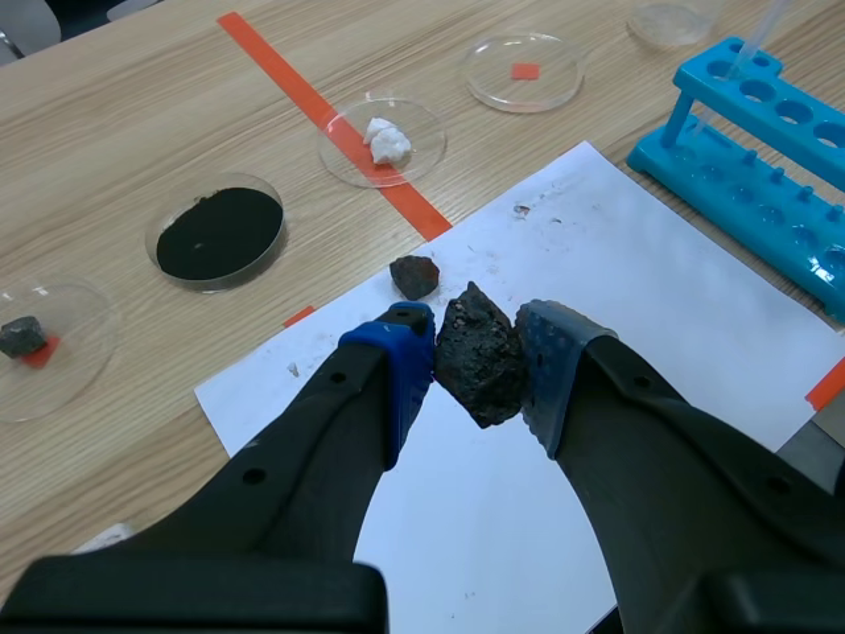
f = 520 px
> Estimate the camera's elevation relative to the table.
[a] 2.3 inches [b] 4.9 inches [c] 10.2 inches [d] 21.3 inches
[c] 10.2 inches
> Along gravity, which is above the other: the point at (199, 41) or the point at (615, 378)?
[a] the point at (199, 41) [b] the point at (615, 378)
[b] the point at (615, 378)
